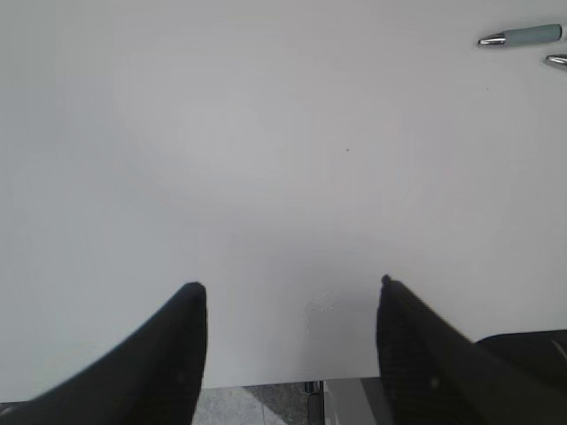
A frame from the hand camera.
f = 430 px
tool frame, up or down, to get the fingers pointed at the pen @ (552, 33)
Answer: Shift up.
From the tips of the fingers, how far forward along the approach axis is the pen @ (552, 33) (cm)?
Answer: The pen @ (552, 33): 22.9 cm.
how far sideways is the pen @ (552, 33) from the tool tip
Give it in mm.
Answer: Looks like 184 mm right.
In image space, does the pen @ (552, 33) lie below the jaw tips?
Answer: No.
